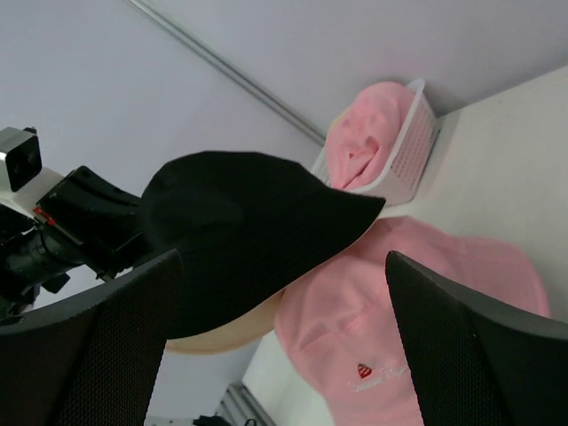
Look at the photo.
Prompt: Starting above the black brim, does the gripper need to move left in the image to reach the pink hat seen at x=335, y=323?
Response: no

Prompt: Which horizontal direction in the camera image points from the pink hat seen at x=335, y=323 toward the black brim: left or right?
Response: left

